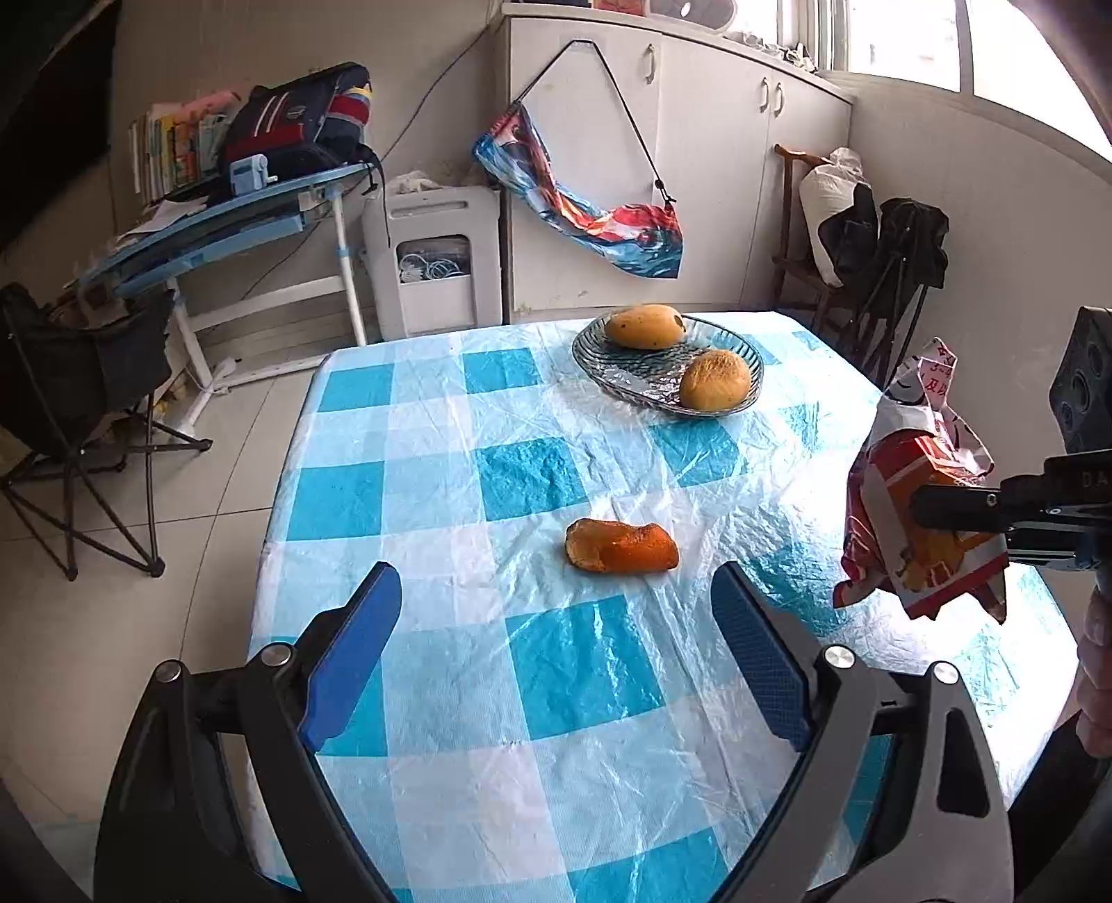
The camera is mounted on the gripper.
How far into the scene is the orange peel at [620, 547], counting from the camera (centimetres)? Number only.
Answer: 18.2
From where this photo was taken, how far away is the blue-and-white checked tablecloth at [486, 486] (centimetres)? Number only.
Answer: 23.2
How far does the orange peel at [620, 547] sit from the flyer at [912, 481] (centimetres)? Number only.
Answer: 12.9
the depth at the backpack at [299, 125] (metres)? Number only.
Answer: 0.547
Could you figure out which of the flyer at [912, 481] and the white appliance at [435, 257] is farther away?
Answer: white appliance
